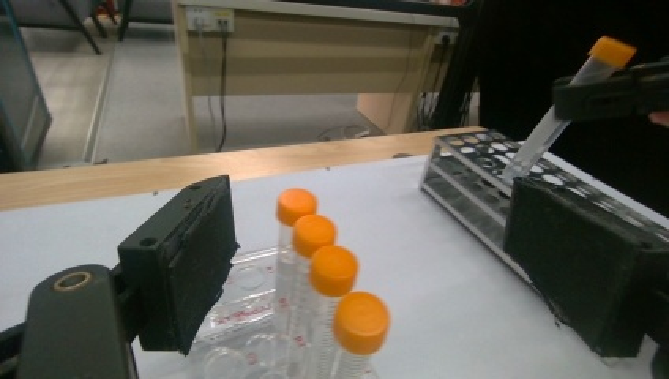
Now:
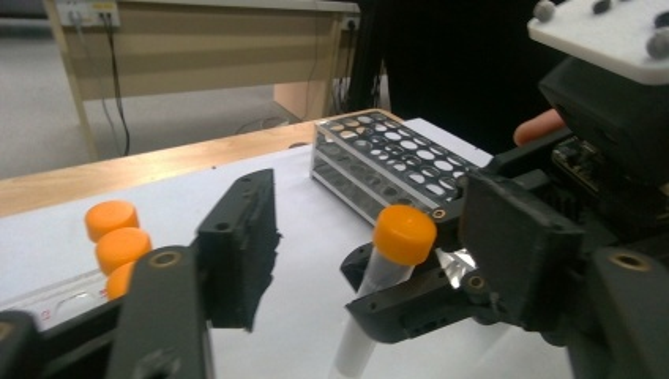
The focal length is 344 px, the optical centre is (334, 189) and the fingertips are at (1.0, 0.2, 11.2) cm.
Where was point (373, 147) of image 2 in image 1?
[495, 166]
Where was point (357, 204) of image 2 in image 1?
[467, 219]
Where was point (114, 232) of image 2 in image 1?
[306, 217]
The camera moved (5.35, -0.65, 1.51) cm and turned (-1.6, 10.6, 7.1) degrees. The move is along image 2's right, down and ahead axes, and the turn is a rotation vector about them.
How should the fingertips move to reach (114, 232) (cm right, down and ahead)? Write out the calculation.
Same point in image 1: (306, 217)
Lens distortion: small
Without the rotation = (306, 217) rotated by (1.6, -10.6, -7.1) degrees = (244, 215)
Disparity in x = 244 - 114 = 130 px
Pixels from centre = 244 - 334 = -90 px
Depth = (focal length · move right - pixels from centre · move ahead) / disparity = (344 · 5.35 - (-90) · 1.51) / 130 = (1840.4 - (-135.9)) / 130 = 1976.3 / 130 = 15.2 cm
Right of the camera = (x - centre x) · depth / focal length = (114 - 334) · 15.2 / 344 = -9.7 cm
Down from the camera = (y - centre y) · depth / focal length = (232 - 189) · 15.2 / 344 = 1.9 cm
From the fingertips = (right, down, depth) - fingertips = (-9.7, 1.9, 15.2) - (1.0, 0.2, 11.2) = (-10.7, 1.7, 4.0) cm
Would the fingertips close on that exact spot? no
